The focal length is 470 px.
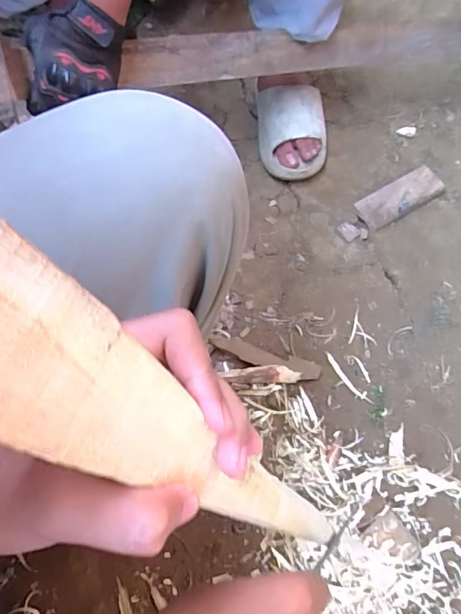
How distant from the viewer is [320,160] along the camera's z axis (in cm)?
81.6

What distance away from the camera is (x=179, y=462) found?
178 millimetres

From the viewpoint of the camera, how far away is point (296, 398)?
2.179 ft

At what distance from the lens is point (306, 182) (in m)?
0.831

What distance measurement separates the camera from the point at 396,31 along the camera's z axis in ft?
2.452

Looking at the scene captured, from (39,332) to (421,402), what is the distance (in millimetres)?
643

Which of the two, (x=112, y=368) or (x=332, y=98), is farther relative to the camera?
(x=332, y=98)

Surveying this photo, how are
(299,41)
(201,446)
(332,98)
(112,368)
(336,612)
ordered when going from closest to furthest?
(112,368)
(201,446)
(336,612)
(299,41)
(332,98)

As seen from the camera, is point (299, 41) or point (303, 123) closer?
point (299, 41)

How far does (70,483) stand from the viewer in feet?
0.524

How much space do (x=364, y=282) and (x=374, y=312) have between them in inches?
2.14

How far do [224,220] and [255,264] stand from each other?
0.531 m

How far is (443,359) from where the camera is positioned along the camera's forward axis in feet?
2.317

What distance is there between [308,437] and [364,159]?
0.511 metres

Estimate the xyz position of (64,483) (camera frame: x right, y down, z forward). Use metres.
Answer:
(-0.056, 0.060, 0.160)

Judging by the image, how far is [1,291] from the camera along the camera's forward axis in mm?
111

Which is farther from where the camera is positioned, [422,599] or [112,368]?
[422,599]

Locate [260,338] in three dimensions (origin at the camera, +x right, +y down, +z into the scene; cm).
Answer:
(4.4, 4.8, 70.8)

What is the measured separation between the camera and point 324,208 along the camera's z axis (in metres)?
0.813

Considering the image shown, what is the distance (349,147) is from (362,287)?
0.282 meters

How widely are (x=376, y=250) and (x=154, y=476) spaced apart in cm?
68.6

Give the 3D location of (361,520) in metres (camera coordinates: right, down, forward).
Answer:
(0.156, 0.255, 0.562)

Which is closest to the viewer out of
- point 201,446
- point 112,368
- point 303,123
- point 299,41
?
point 112,368
